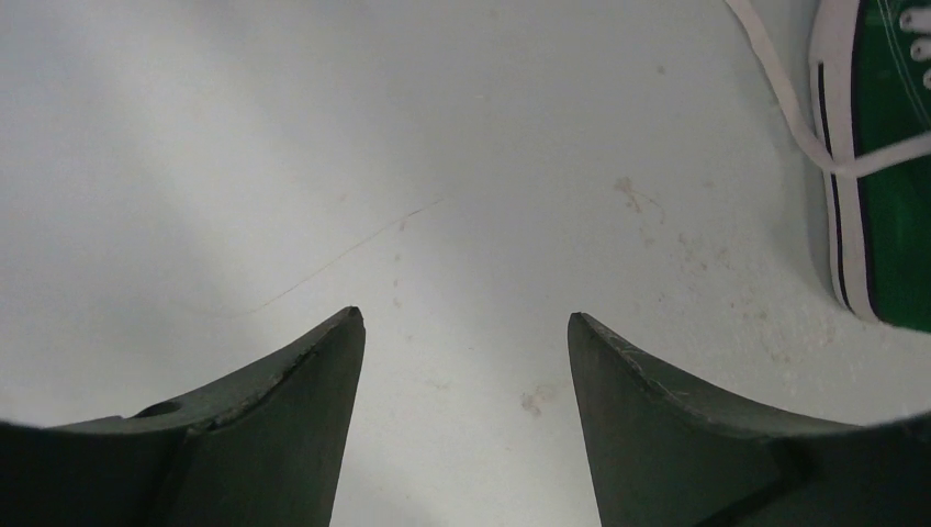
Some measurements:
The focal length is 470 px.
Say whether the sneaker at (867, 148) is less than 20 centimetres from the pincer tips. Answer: no
